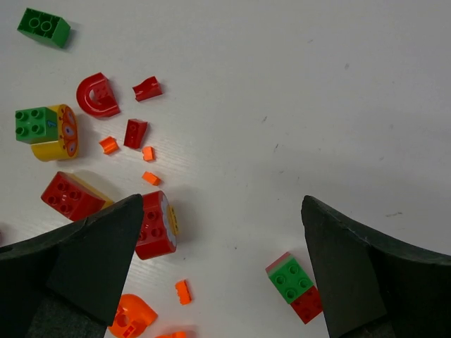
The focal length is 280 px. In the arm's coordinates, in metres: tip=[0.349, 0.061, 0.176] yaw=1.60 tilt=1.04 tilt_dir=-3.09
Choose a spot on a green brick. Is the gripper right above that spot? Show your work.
Green brick: pixel (47, 28)
Going straight down, the gripper lands at: (235, 207)
Gap right in the image ≈ -0.234 m
Gap up in the image ≈ 0.221 m
Image right, in the arm's axes = (cos(yaw), sin(yaw)) = (cos(1.60), sin(1.60)) = (-0.029, 1.000)
Image up, in the arm's axes = (-sin(yaw), cos(yaw)) = (-1.000, -0.029)
Move = gap right · image right + gap up · image up = -0.234 · (-0.029, 1.000) + 0.221 · (-1.000, -0.029) = (-0.214, -0.240) m
Target = tip + move = (0.349, 0.061) + (-0.214, -0.240) = (0.135, -0.179) m
Distance to move = √((-0.214)² + (-0.240)²) = 0.322 m
Lined up (within 0.02 m)? 0.322 ≥ 0.02, so no
